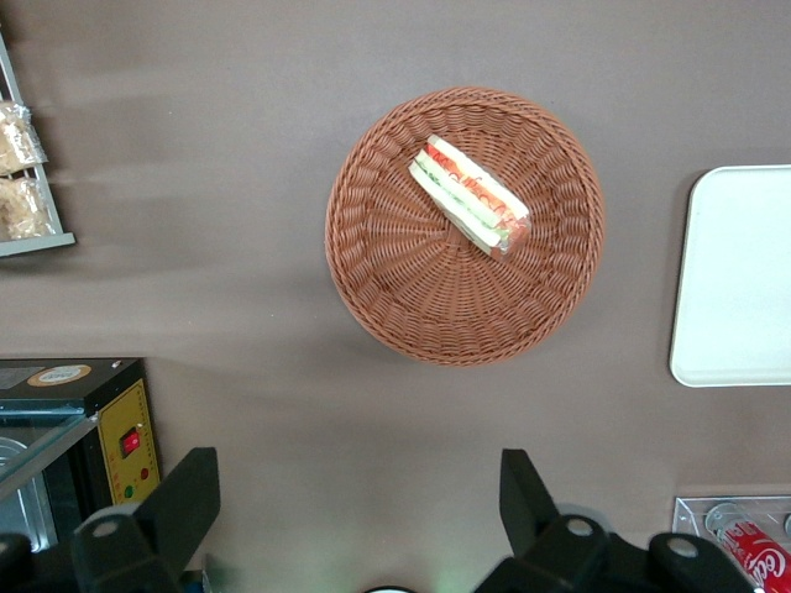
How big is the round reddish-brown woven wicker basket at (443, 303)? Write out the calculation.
Real size: about 29.0 cm
Edge pixels: (465, 88), (465, 365)
Size in pixels = 365 - 88 = 277 px
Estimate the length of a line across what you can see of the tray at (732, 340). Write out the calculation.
Real size: about 26.6 cm
Edge pixels: (730, 167), (730, 384)
Size in pixels = 384 - 167 = 217 px
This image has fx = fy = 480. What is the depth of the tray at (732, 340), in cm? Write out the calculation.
Depth = focal length * real size / size in pixels = 480 * 26.6 / 217 = 58.8 cm
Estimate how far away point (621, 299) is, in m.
0.577
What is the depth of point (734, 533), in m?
0.611
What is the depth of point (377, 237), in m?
0.548
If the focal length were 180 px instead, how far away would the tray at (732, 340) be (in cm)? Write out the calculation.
Depth = focal length * real size / size in pixels = 180 * 26.6 / 217 = 22.1 cm
